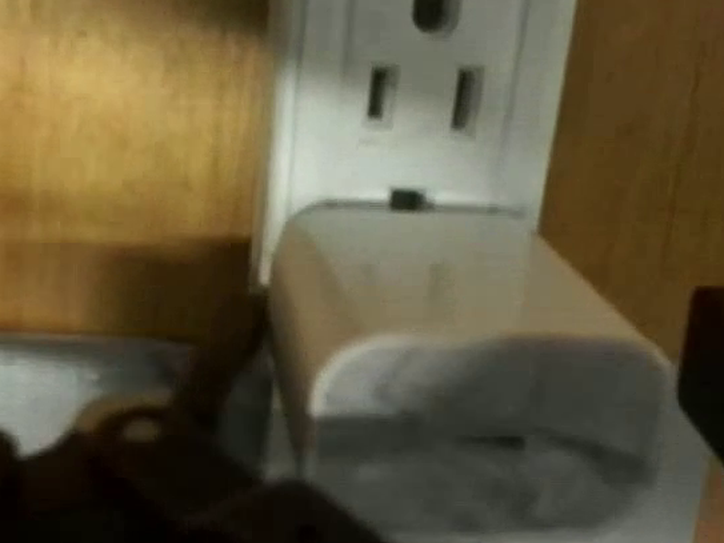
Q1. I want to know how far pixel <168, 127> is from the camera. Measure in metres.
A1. It's about 0.170 metres away.

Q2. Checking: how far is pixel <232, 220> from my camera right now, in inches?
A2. Its depth is about 6.9 inches.

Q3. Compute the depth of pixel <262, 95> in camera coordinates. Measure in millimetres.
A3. Maybe 169 millimetres.

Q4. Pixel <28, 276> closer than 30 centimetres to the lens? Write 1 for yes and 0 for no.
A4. 1

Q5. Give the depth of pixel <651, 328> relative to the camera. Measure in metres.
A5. That's 0.197 metres.

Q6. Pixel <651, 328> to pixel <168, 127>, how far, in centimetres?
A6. Straight line: 10.2 centimetres.

